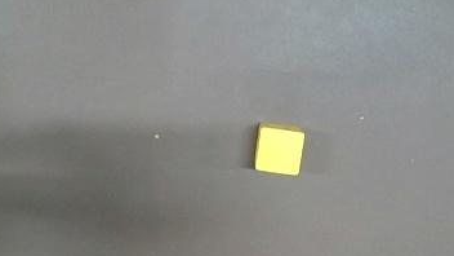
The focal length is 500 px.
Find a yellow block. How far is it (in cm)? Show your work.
Position in the image: (279, 148)
Endpoints: (276, 172), (282, 125)
Apparent size = sqrt((282 - 276)^2 + (172 - 125)^2) = 47 px
True size ≈ 5.2 cm
Distance from the camera = focal length * true size / apparent size = 500 * 5.2 / 47 = 55.3 cm
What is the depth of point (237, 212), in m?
0.633
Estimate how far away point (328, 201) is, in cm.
62.5
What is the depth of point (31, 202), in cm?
63.8
